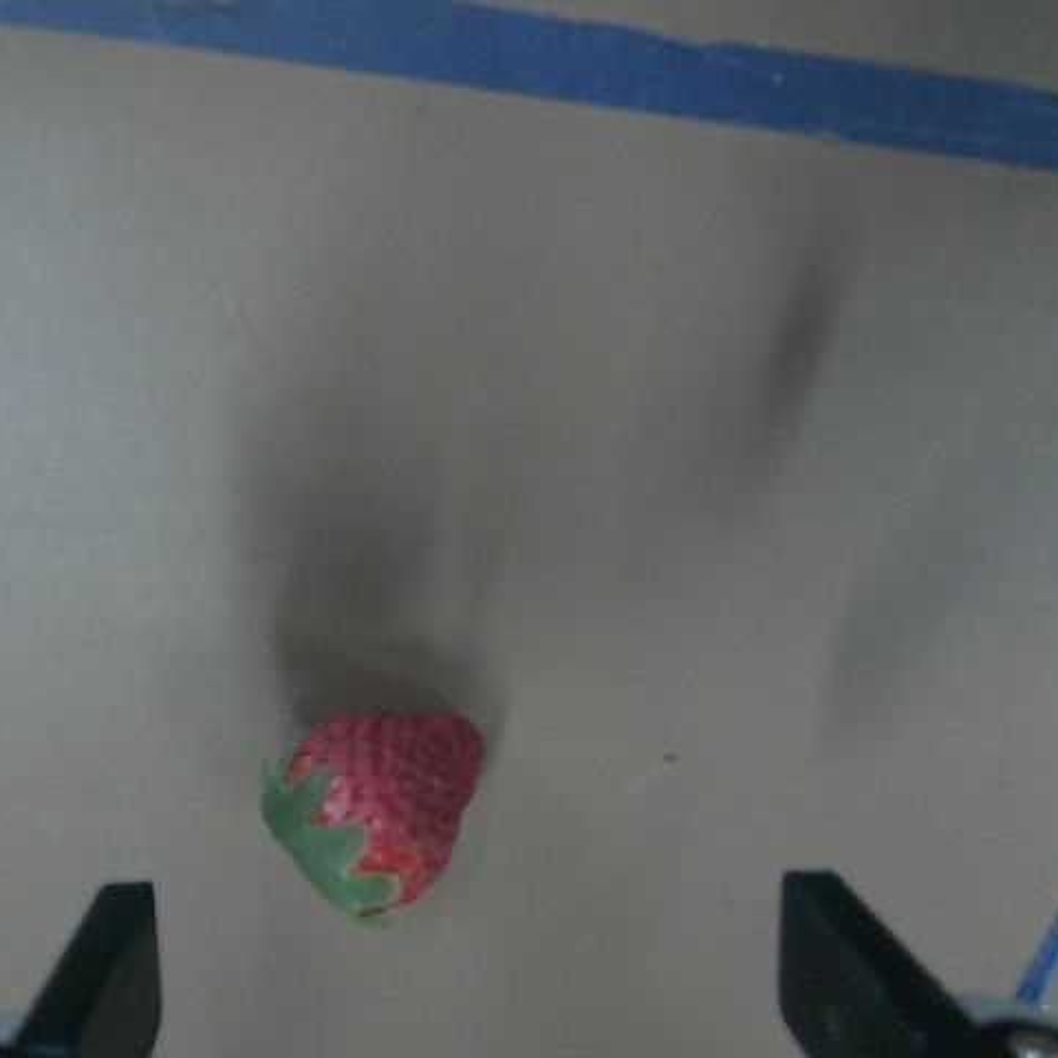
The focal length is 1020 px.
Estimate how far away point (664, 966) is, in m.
0.20
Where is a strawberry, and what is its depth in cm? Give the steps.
Position in the image: (369, 794)
Endpoints: (302, 871), (465, 719)
Apparent size = √((465 − 302)² + (871 − 719)²) = 223 px
Physical size ≈ 3.6 cm
Distance = focal length × physical size ÷ apparent size = 1020 × 3.6 ÷ 223 = 16.5 cm
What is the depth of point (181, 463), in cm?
15.5
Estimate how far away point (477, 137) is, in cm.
13.6
